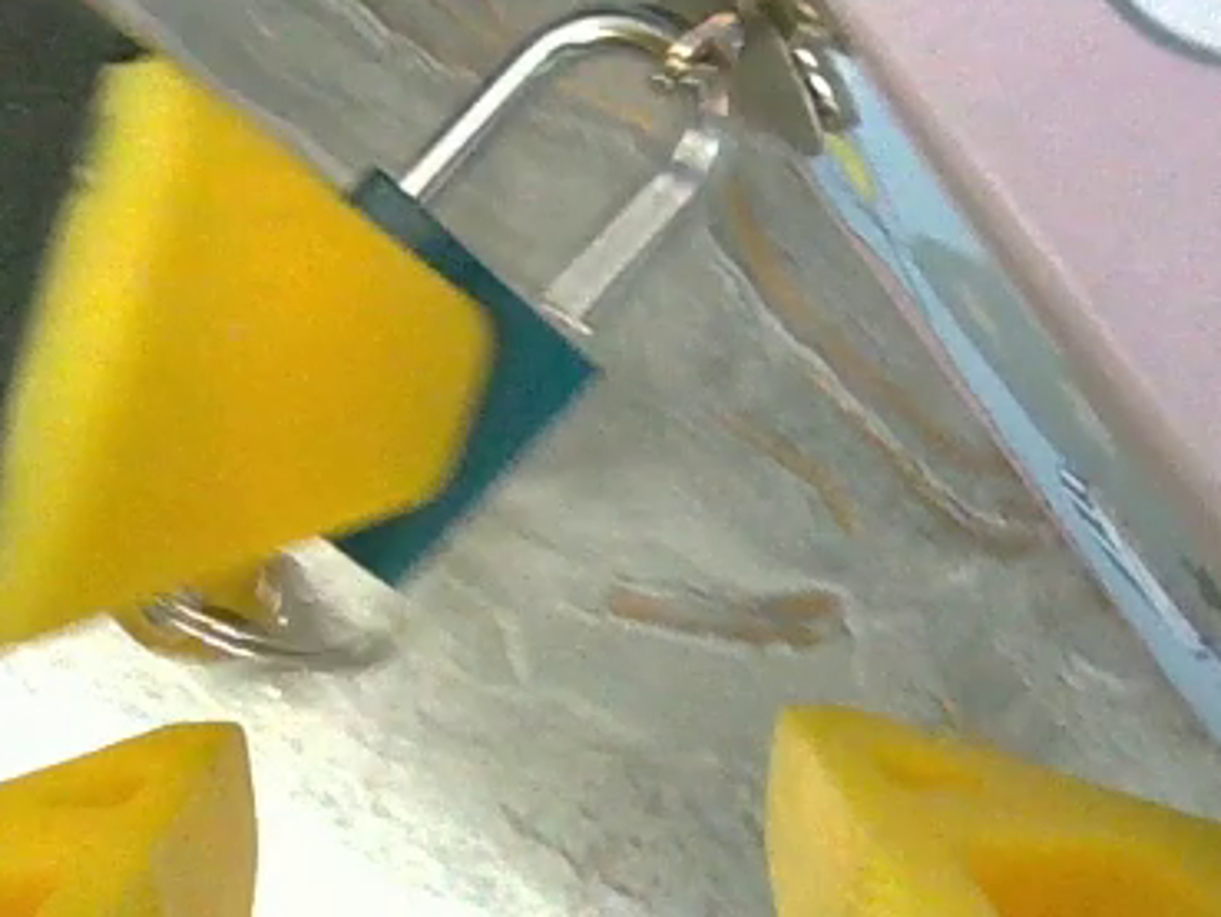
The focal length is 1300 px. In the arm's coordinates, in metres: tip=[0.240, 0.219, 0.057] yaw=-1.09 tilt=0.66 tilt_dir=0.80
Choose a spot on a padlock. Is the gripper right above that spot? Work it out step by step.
Padlock: pixel (501, 398)
Spot straight below the gripper: (608, 698)
Offset right in the picture ≈ -0.001 m
Offset up in the picture ≈ 0.028 m
Picture right, in the arm's axes = (cos(yaw), sin(yaw)) = (cos(-1.09), sin(-1.09)) = (0.462, -0.887)
Picture up, in the arm's axes = (-sin(yaw), cos(yaw)) = (0.887, 0.462)
Move = offset right × picture right + offset up × picture up = -0.001 × (0.462, -0.887) + 0.028 × (0.887, 0.462) = (0.024, 0.014) m
Goal = tip + move = (0.240, 0.219) + (0.024, 0.014) = (0.264, 0.233) m
Length of the move = √(0.024² + 0.014²) = 0.028 m
Lined up (within 0.02 m)? 0.028 ≥ 0.02, so no
